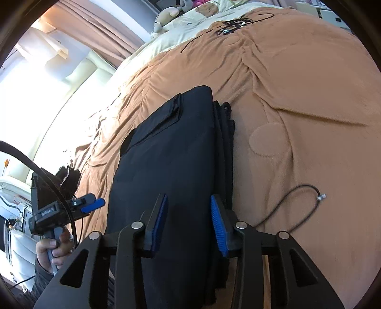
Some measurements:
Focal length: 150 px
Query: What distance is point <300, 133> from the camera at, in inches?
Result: Estimated at 5.9 in.
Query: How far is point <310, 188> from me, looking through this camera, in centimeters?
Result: Looks like 12.1 cm.
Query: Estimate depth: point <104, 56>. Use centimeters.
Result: Maybe 106.2 cm.
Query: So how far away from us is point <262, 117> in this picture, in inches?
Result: That's 7.7 in.
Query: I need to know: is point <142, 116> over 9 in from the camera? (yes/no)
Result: Yes.
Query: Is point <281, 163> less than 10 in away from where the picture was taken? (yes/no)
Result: Yes.
